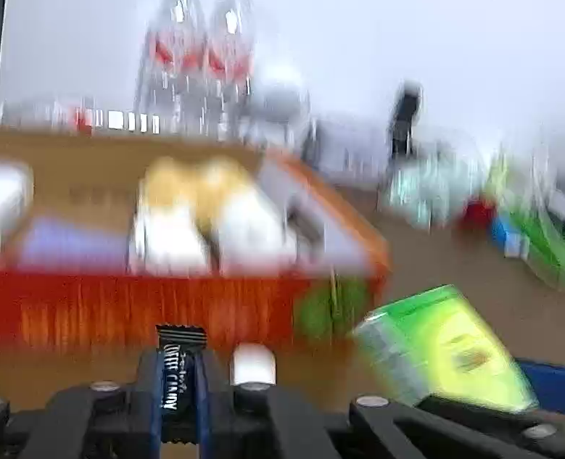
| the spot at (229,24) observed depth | 61.8 centimetres |
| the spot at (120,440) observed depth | 8.9 centimetres |
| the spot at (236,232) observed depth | 42.4 centimetres |
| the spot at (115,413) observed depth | 9.5 centimetres |
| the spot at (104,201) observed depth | 48.2 centimetres |
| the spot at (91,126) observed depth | 53.7 centimetres |
